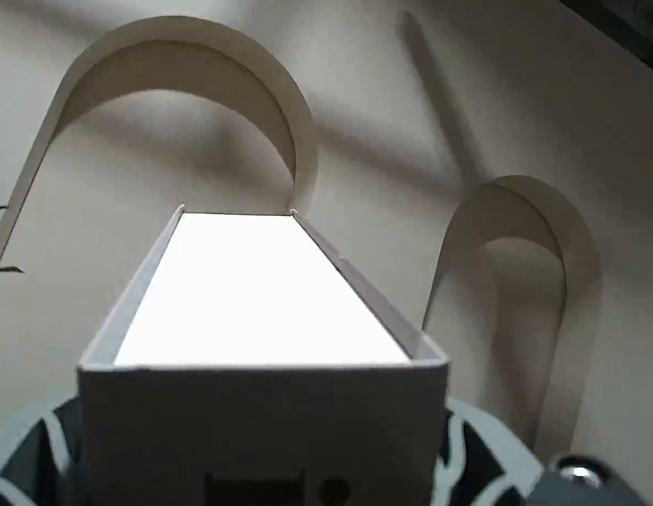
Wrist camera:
Q1. How far does the camera sit from the point at <31, 295>, in m? Number only.
A1. 1.45

Q2. How far from the camera would you say the point at <75, 211> is, in m? Number only.
A2. 1.51

Q3. Is it the point at <619, 382> or the point at <159, 176> that's closer to the camera?
A3. point at <159, 176>

Q4. Where along the depth axis is the point at <611, 411>, counting from the camera, in m? Number only.
A4. 2.11

